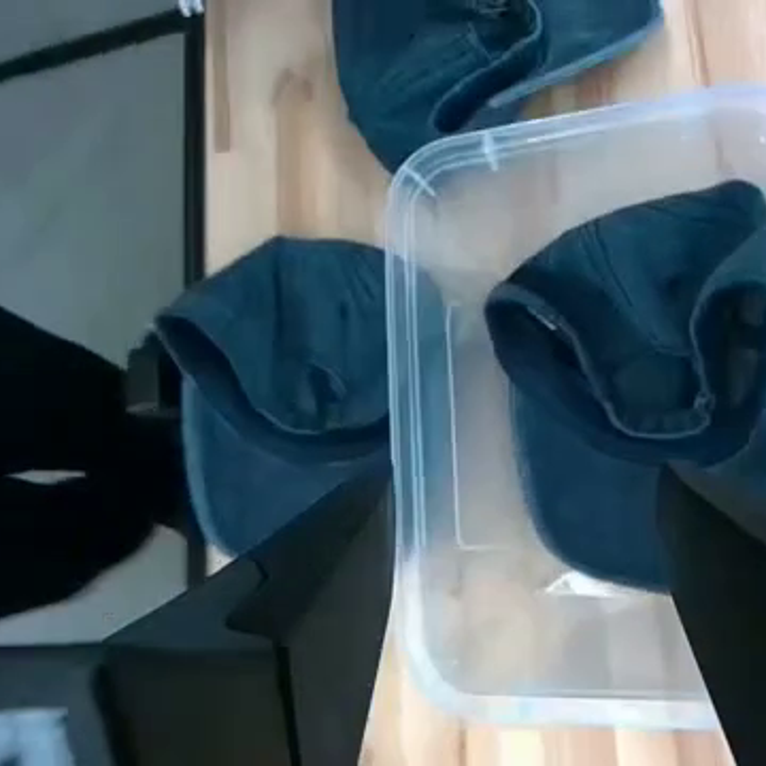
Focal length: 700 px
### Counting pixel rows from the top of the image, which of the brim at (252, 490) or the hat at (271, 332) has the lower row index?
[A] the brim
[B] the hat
[B] the hat

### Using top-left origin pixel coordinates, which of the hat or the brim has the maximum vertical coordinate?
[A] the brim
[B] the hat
[A] the brim

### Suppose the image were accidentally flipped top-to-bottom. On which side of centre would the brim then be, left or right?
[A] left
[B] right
[A] left

